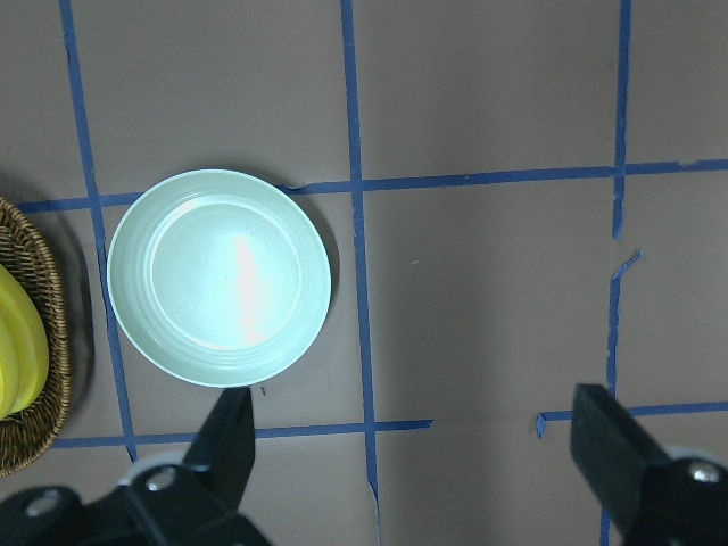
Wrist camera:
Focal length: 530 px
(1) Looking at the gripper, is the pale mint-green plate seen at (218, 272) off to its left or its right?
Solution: Left.
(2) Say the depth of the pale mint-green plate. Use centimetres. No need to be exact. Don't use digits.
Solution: Forty-nine centimetres.
